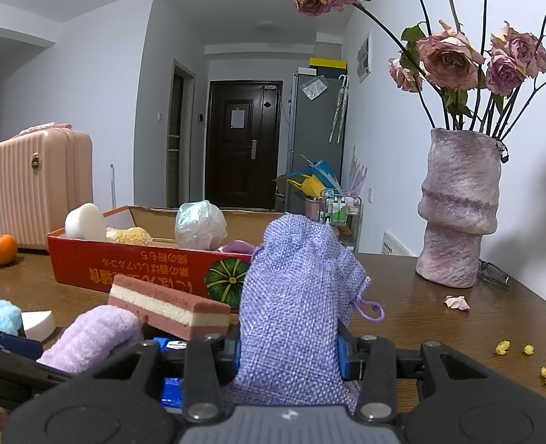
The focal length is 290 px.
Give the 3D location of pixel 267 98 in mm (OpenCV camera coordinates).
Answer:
(-111, -1977, 4415)

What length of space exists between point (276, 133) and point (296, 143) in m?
1.799

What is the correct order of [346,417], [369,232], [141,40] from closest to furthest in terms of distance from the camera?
[346,417]
[369,232]
[141,40]

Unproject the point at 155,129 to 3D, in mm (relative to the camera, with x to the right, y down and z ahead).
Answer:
(-1279, -1028, 2947)

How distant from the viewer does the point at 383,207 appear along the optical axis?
1.474 metres

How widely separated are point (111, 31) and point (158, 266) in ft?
10.499

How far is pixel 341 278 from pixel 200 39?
469.7cm

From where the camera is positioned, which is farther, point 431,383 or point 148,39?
point 148,39

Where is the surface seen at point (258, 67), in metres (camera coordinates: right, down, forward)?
(-0.260, -2.486, 4.263)

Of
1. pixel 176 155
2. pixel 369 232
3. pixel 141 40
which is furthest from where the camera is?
pixel 176 155

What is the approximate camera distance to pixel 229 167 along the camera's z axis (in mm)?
4704

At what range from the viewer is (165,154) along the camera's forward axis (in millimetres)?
3288

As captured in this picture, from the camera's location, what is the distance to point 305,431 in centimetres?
4.6

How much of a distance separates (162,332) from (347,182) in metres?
2.439

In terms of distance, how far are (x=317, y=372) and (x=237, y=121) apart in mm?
4771

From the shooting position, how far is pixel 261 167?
4676 millimetres

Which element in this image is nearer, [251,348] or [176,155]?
[251,348]

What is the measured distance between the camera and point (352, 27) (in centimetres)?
245.3

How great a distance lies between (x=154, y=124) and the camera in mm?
2878

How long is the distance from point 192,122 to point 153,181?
4.550 ft

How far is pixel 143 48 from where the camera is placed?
7.490 feet

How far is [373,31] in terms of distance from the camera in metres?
1.640

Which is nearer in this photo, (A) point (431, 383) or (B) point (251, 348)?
(A) point (431, 383)
